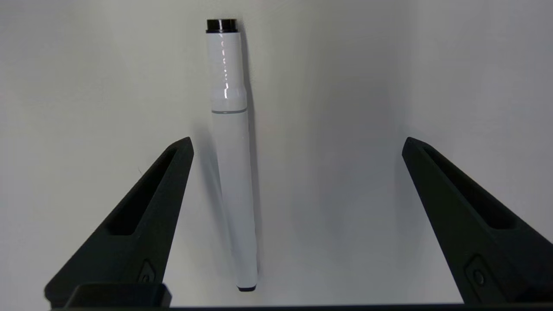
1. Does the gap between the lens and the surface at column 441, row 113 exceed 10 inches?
no
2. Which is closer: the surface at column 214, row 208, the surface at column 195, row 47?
Going with the surface at column 195, row 47.
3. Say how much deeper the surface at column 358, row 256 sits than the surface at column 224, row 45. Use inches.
It's 2.7 inches deeper.
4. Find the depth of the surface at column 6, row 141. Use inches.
The camera is 5.9 inches from the surface at column 6, row 141.
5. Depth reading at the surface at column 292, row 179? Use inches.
About 6.1 inches from the camera.
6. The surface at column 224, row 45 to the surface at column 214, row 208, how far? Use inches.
3.7 inches or so.
